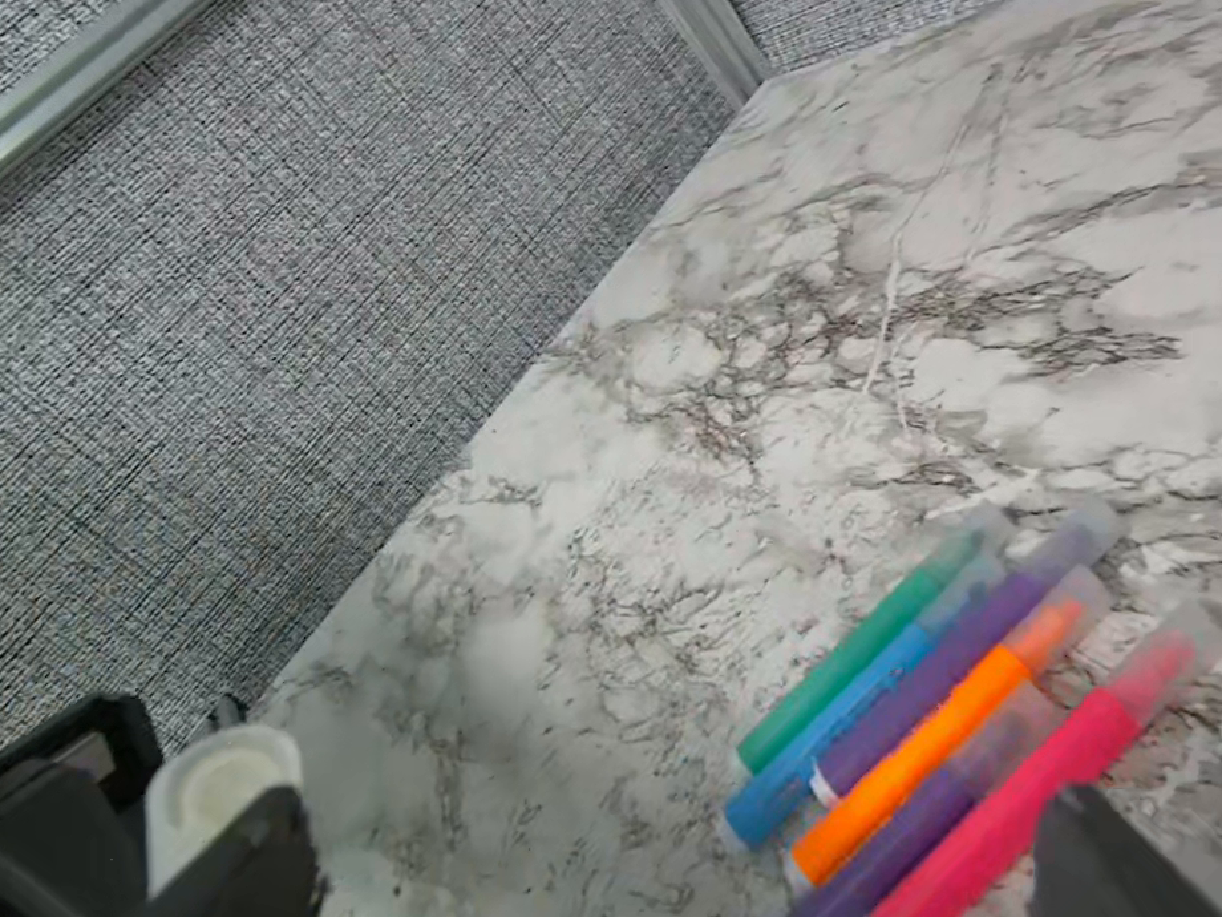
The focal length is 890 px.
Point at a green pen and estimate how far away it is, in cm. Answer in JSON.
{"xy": [984, 526], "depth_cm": 33.3}
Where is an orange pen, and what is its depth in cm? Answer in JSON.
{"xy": [1073, 605], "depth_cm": 28.7}
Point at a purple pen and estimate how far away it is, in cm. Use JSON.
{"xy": [1091, 526], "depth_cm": 30.0}
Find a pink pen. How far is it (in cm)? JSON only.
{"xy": [949, 881], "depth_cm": 25.2}
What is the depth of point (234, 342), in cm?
71.8
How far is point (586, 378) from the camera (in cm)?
68.4
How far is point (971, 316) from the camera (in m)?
0.43
